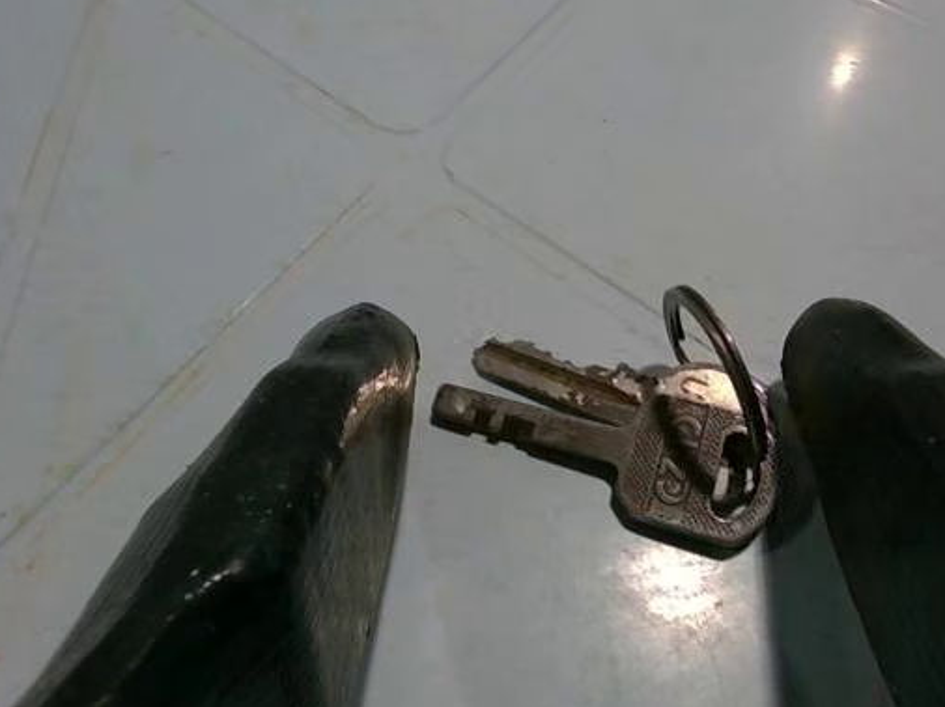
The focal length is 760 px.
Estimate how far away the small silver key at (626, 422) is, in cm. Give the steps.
Real size ≈ 4.8 cm
Edges: (481, 346), (773, 499)
Size in pixels = sqrt((773 - 481)^2 + (499 - 346)^2) = 330 px
Distance from the camera = focal length * real size / size in pixels = 760 * 4.8 / 330 = 11.1 cm
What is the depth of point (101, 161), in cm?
13.8
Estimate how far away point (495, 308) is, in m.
0.123
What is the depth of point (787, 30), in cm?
17.5
